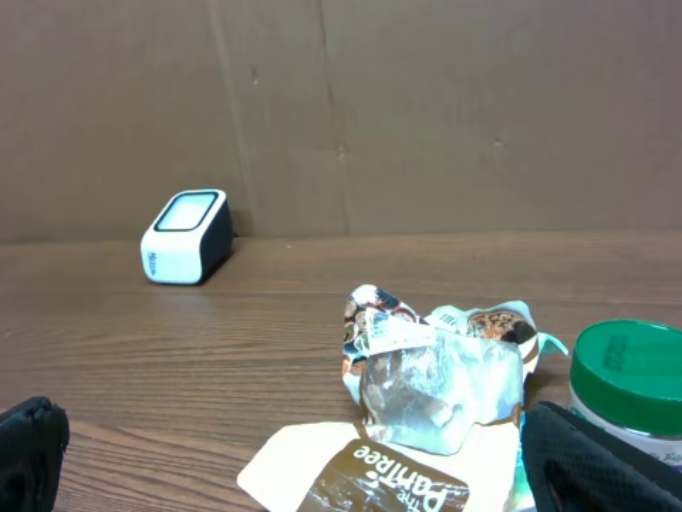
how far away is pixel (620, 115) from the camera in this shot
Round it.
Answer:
The camera is 53 centimetres from pixel (620, 115).
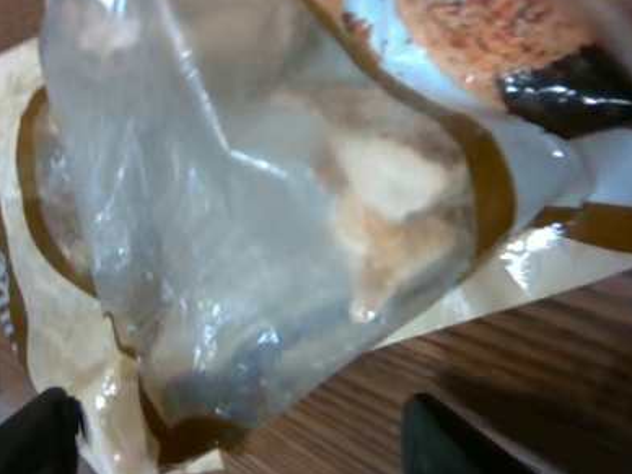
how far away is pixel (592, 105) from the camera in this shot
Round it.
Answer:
The camera is 9 centimetres from pixel (592, 105).
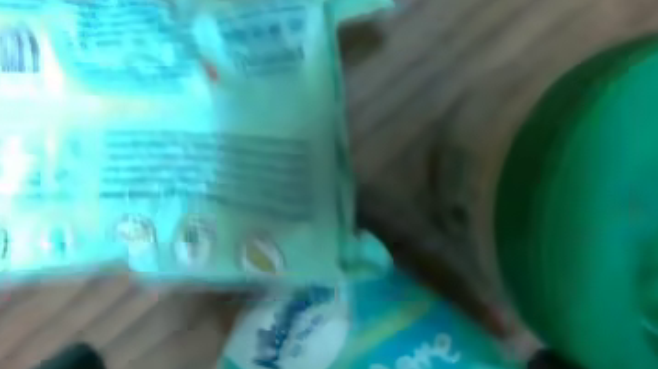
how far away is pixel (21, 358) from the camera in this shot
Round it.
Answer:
The camera is 18 centimetres from pixel (21, 358).
